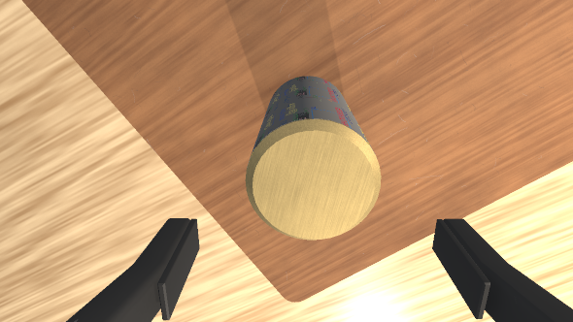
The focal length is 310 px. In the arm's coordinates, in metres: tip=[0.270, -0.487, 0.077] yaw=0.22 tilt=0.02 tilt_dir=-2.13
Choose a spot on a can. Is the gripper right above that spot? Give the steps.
Can: at (312, 163)
Where the gripper would land: (314, 198)
Gap right in the picture: about -0.001 m
Gap up in the picture: about 0.019 m
Picture right, in the arm's axes = (cos(yaw), sin(yaw)) = (cos(0.22), sin(0.22)) = (0.976, 0.218)
Picture up, in the arm's axes = (-sin(yaw), cos(yaw)) = (-0.218, 0.976)
Move = gap right * picture right + gap up * picture up = -0.001 * (0.976, 0.218) + 0.019 * (-0.218, 0.976) = (-0.005, 0.018) m
Goal = tip + move = (0.270, -0.487) + (-0.005, 0.018) = (0.265, -0.469) m
Distance to move = sqrt((-0.005)^2 + 0.018^2) = 0.019 m
Lined up (within 0.02 m)? 0.019 < 0.02, so yes
